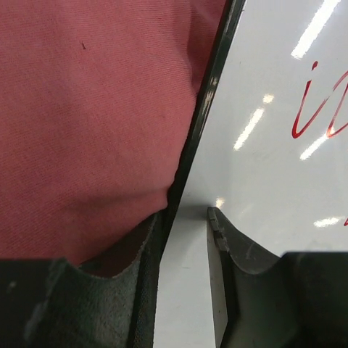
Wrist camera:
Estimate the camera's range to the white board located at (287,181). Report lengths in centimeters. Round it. 16 centimeters
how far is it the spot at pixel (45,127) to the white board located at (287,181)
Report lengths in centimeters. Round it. 13 centimeters
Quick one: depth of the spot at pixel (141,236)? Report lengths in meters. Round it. 0.10 meters
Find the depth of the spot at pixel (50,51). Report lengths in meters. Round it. 0.10 meters
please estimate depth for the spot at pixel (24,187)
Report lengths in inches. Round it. 4 inches
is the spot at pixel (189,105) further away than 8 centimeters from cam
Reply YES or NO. YES
